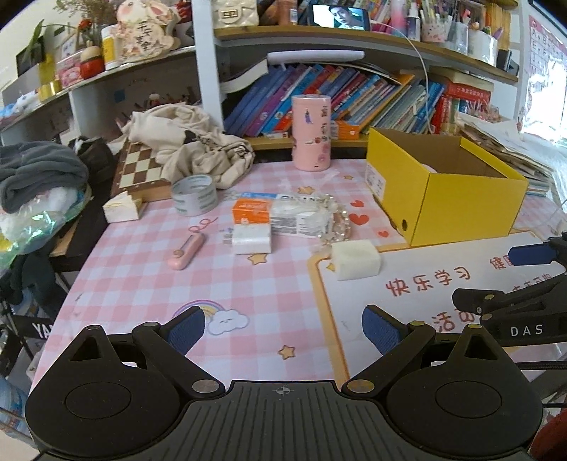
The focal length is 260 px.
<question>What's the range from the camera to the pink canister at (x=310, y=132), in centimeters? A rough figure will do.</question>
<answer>Measured from the camera, the pink canister at (x=310, y=132) is 51 cm away.</answer>
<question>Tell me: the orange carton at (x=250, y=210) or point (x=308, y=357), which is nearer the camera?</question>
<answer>Of the orange carton at (x=250, y=210) and point (x=308, y=357), nearest the camera position is point (x=308, y=357).</answer>
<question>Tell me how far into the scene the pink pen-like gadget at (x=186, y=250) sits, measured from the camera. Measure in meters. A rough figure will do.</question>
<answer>The pink pen-like gadget at (x=186, y=250) lies at roughly 0.35 m from the camera.</answer>
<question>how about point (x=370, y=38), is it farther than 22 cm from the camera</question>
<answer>yes</answer>
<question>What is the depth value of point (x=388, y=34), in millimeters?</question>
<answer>Seen from the camera, point (x=388, y=34) lies at a depth of 446 mm.</answer>
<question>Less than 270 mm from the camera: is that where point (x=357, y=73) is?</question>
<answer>no</answer>
